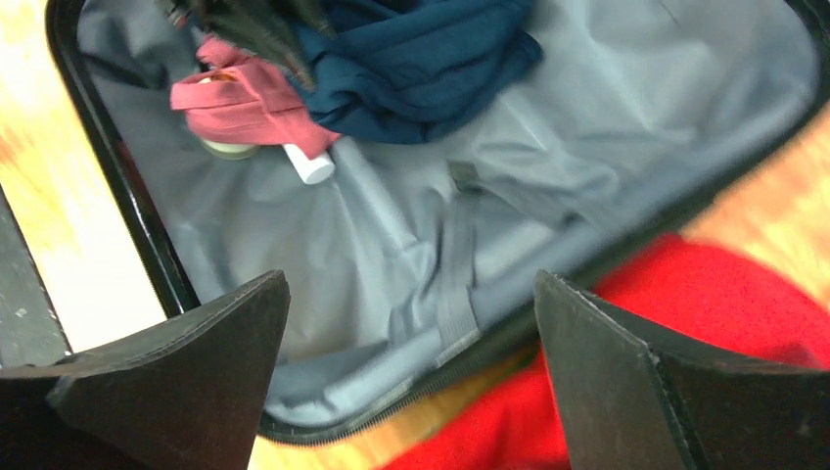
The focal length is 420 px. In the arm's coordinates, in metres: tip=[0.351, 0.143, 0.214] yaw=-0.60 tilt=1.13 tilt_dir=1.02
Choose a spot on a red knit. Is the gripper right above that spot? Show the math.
Red knit: pixel (696, 288)
Where the gripper would land: (425, 311)
Gap right in the picture ≈ 0.143 m
Gap up in the picture ≈ 0.005 m
Picture right, in the arm's axes = (cos(yaw), sin(yaw)) = (cos(-0.60), sin(-0.60)) = (0.825, -0.565)
Picture up, in the arm's axes = (-sin(yaw), cos(yaw)) = (0.565, 0.825)
Move = gap right × picture right + gap up × picture up = 0.143 × (0.825, -0.565) + 0.005 × (0.565, 0.825) = (0.121, -0.077) m
New position = tip + move = (0.351, 0.143) + (0.121, -0.077) = (0.472, 0.066) m
Distance to move = √(0.121² + (-0.077)²) = 0.143 m
Lined up (within 0.02 m)? 0.143 ≥ 0.02, so no
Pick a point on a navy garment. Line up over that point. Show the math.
Navy garment: pixel (416, 66)
Where the gripper would land: (425, 311)
Gap right in the picture ≈ -0.002 m
Gap up in the picture ≈ 0.171 m
Picture right, in the arm's axes = (cos(yaw), sin(yaw)) = (cos(-0.60), sin(-0.60)) = (0.825, -0.565)
Picture up, in the arm's axes = (-sin(yaw), cos(yaw)) = (0.565, 0.825)
Move = gap right × picture right + gap up × picture up = -0.002 × (0.825, -0.565) + 0.171 × (0.565, 0.825) = (0.095, 0.142) m
New position = tip + move = (0.351, 0.143) + (0.095, 0.142) = (0.446, 0.285) m
Distance to move = √(0.095² + 0.142²) = 0.171 m
Lined up already (within 0.02 m)? 0.171 ≥ 0.02, so no
